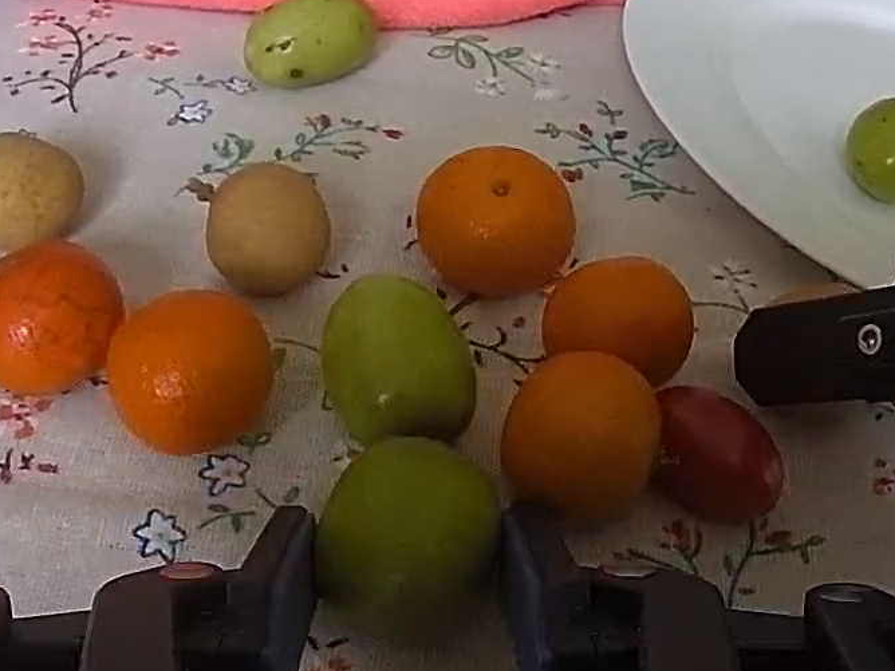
Q1. Moving a pointer rightward across the image, is the red-brown jujube at (x=721, y=454) reached after the green jujube at (x=406, y=535)?
A1. yes

Q2. Reading the objects left to right like words in a sentence, does the red-brown jujube at (x=721, y=454) come before or after the green jujube at (x=406, y=535)?
A2. after

Q3. Should a planner that only sees the left half of the picture be able to grasp the white plate at (x=752, y=86)?
A3. no

